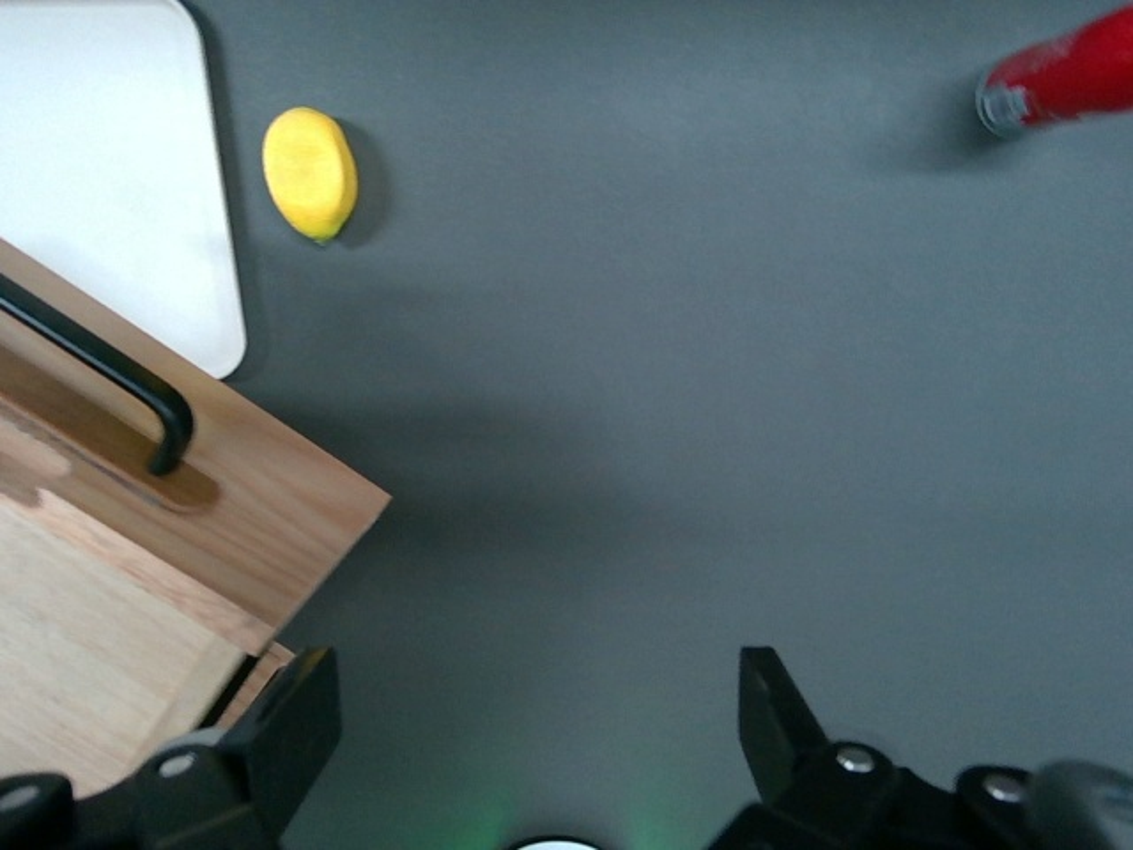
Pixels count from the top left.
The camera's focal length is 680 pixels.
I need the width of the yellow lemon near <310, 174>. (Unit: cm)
5.9 centimeters
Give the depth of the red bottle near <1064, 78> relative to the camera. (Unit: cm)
37.5 centimeters
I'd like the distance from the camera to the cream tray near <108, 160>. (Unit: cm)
48.5 centimeters
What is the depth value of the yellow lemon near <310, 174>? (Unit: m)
0.447 meters
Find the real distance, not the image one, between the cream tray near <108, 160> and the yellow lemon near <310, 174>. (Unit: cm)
16.7 centimeters
